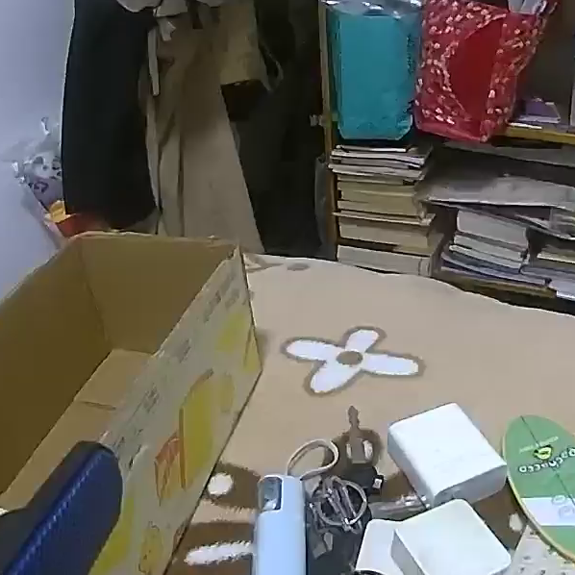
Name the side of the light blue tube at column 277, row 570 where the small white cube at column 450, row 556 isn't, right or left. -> Left.
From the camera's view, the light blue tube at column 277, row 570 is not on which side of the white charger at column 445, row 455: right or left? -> Right.
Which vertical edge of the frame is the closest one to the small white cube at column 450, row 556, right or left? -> Right.
